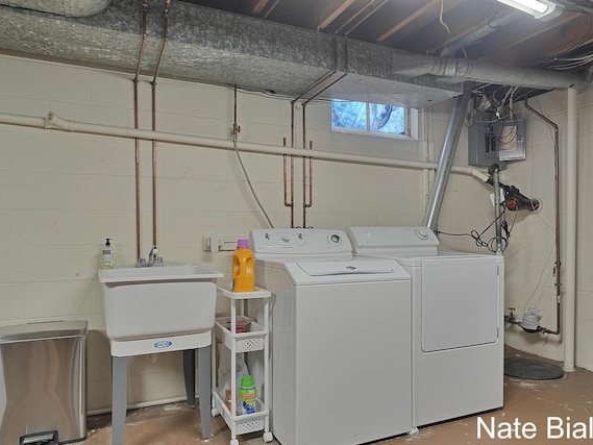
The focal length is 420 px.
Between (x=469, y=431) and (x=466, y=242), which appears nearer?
(x=469, y=431)

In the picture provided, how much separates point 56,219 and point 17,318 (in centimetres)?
60

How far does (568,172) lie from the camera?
10.6 feet

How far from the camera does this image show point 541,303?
3569 millimetres

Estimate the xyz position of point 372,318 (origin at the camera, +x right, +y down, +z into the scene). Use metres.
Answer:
(0.40, 0.51, 2.20)

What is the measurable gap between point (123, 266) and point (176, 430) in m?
1.02

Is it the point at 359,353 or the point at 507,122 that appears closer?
the point at 359,353

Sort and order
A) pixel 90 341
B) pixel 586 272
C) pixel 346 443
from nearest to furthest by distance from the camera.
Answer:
1. pixel 346 443
2. pixel 90 341
3. pixel 586 272

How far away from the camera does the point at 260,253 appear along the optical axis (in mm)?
2590

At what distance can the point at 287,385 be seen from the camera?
2.11 m

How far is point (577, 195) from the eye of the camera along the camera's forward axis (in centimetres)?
332

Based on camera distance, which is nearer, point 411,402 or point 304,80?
point 411,402

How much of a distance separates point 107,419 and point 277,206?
1.72m

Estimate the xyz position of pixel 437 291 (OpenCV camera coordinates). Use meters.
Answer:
(0.80, 0.39, 2.37)

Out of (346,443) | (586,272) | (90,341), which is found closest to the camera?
(346,443)

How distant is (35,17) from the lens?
1.95 m

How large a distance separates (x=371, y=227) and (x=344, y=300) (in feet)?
3.03

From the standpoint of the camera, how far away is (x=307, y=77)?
2.70 metres

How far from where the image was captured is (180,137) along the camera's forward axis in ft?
8.85

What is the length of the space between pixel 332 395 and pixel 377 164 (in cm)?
190

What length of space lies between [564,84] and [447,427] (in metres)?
2.60

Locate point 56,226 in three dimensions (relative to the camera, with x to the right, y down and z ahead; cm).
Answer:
(-142, 2, 245)

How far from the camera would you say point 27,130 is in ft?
7.82
